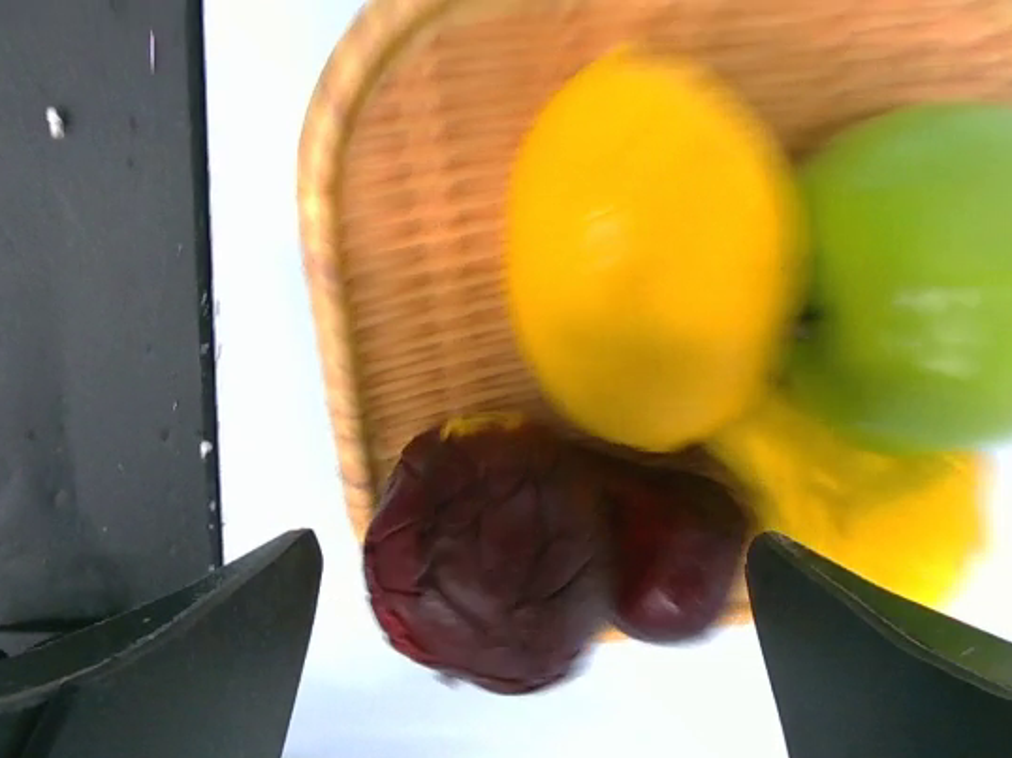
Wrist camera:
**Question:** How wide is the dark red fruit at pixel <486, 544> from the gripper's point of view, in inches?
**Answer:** 2.3 in.

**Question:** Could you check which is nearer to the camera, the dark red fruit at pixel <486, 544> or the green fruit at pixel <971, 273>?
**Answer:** The green fruit.

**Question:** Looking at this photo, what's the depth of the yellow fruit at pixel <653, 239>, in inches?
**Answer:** 5.4 in.

